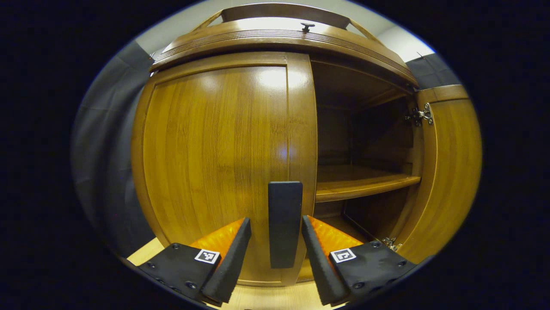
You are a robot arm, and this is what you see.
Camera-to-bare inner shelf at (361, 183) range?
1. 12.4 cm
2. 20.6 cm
2.
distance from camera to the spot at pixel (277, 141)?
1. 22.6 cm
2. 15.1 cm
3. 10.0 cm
2.
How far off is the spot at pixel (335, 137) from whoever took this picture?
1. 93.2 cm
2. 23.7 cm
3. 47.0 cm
3.
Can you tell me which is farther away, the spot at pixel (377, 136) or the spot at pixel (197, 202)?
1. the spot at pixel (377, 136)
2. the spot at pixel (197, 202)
1.
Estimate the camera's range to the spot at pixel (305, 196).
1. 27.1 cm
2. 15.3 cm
2.
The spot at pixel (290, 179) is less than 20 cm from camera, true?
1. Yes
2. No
1.
